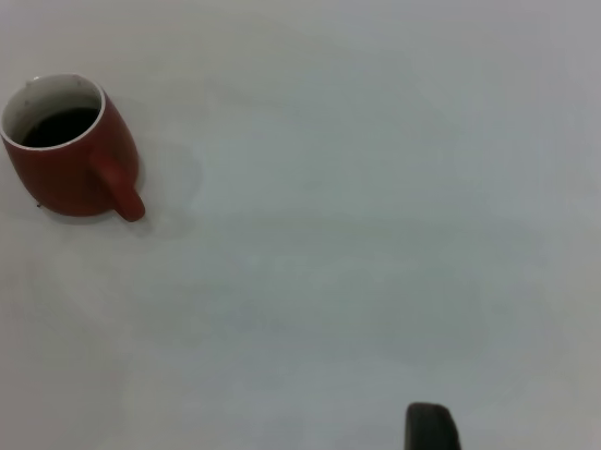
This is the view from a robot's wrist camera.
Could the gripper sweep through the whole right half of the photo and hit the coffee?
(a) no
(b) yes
(a) no

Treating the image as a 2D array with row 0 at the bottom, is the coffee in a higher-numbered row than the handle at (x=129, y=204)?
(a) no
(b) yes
(b) yes

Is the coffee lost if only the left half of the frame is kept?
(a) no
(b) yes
(a) no

